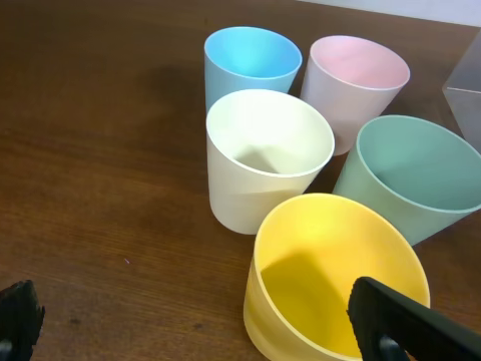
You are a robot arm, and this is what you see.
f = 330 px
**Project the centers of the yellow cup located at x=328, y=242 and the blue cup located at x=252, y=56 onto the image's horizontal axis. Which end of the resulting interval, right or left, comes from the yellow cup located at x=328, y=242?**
Right

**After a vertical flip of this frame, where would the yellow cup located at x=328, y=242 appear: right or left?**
Right

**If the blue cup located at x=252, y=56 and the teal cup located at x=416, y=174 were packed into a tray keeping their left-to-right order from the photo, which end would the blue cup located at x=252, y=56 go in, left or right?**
Left

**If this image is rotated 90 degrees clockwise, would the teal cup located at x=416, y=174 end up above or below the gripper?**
Below

